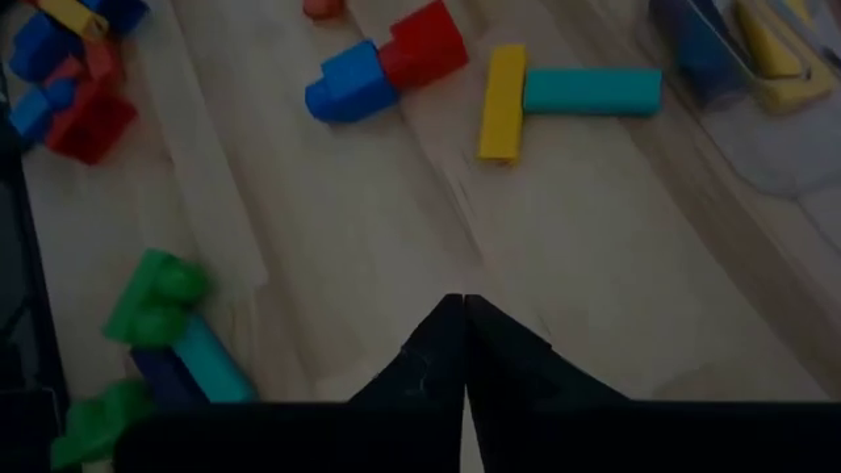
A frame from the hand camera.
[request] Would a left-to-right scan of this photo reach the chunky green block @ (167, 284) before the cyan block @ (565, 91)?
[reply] yes
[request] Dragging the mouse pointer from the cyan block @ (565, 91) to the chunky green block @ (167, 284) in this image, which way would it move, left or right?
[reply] left
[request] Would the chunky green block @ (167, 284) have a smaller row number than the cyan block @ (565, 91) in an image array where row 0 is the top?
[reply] no
